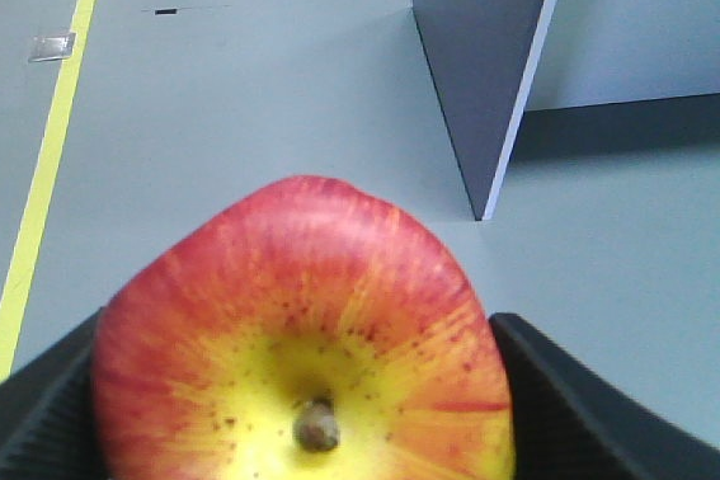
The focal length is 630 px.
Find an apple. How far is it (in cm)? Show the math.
Position in the image: (297, 367)
Edge pixels: (94, 349), (497, 349)
Size in pixels = 497 - 94 = 403 px
Real size: about 6.7 cm
Depth = focal length * real size / size in pixels = 630 * 6.7 / 403 = 10.5 cm
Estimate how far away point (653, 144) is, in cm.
145.2
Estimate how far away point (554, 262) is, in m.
1.270
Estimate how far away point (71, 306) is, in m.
1.274
